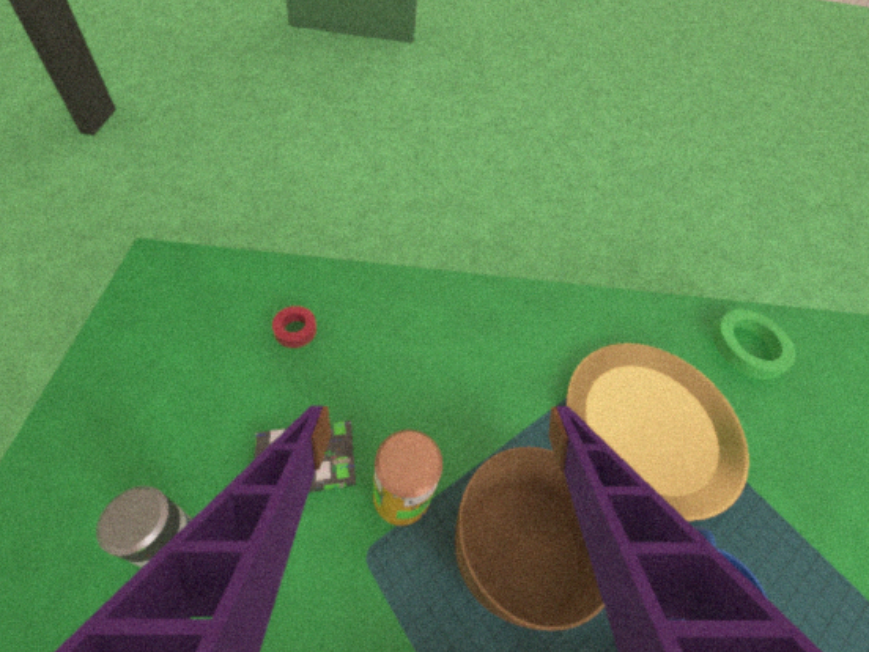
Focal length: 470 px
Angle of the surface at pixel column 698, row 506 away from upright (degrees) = 65
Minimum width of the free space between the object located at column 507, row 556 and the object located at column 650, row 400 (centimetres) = 5.9
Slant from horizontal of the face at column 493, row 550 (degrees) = 0
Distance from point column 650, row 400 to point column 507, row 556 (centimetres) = 30.1
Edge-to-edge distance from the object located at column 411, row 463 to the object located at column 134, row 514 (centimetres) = 17.6
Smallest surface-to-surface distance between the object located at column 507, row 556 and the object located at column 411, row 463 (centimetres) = 2.8
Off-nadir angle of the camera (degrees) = 34
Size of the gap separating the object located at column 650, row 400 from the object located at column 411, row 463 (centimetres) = 19.5
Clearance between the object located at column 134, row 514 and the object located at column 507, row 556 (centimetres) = 25.3
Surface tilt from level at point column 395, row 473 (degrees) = 0
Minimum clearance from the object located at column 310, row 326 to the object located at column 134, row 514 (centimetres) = 23.0
